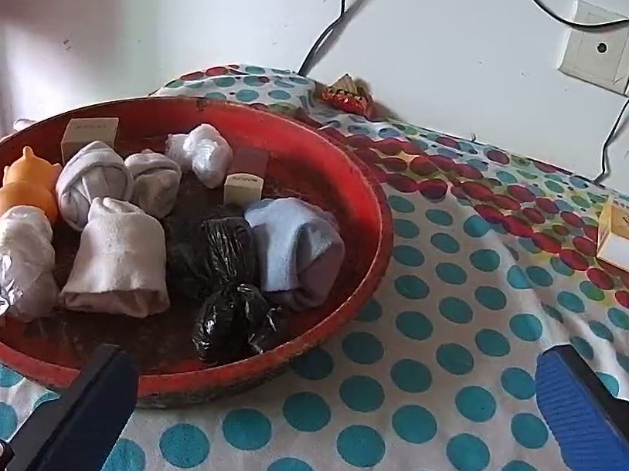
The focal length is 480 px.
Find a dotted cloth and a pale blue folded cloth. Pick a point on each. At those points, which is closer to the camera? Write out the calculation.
Dotted cloth: at (416, 461), depth ~ 21.6 cm
Pale blue folded cloth: at (297, 252), depth ~ 27.5 cm
Depths: 21.6 < 27.5
Closer to the camera: dotted cloth
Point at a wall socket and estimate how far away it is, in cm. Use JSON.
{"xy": [610, 52], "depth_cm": 44.0}
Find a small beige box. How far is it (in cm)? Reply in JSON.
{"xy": [86, 134], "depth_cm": 34.1}
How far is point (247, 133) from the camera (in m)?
0.44
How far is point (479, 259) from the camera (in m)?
0.36
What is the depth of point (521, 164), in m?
0.52
